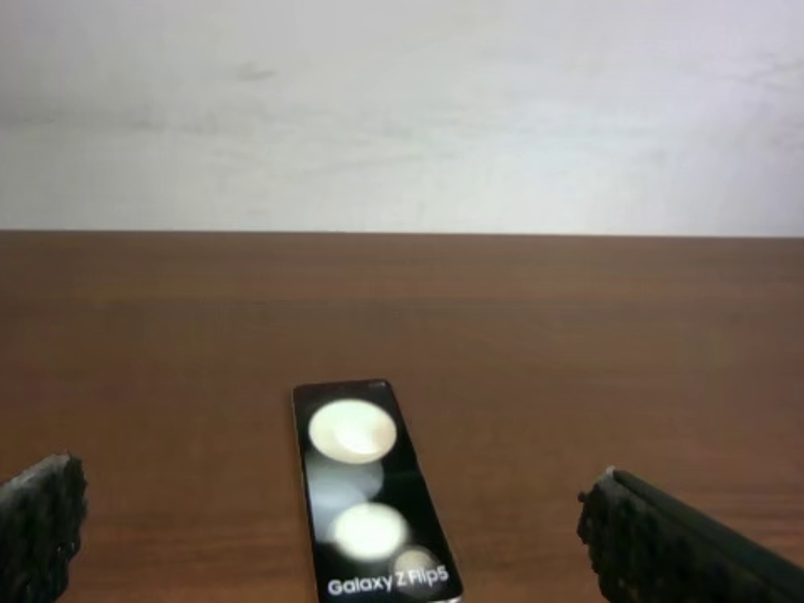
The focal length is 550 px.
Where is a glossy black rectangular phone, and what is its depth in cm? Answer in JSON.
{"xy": [381, 546], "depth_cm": 27.7}
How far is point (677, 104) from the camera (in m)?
0.578
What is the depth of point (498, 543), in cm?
28.8
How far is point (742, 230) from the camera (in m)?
0.659
